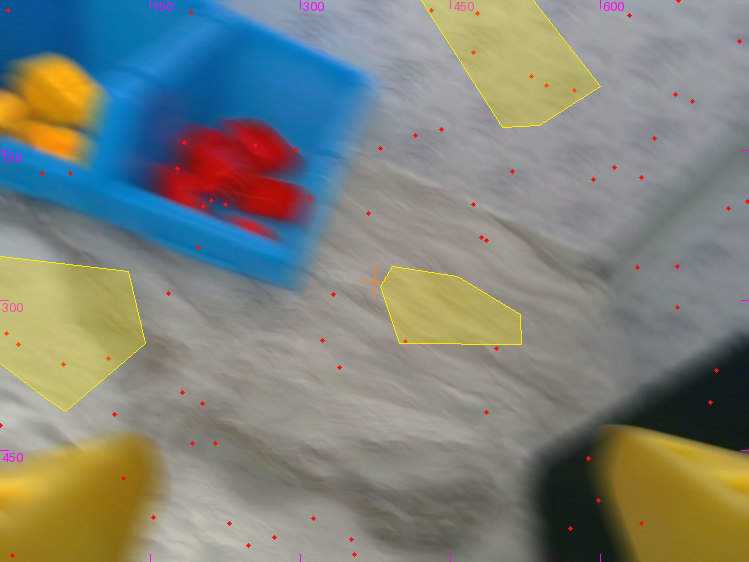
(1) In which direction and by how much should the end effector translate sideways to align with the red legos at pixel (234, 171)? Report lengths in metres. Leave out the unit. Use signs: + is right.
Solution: -0.122
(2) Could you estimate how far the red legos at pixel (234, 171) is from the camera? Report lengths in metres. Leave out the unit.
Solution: 0.393
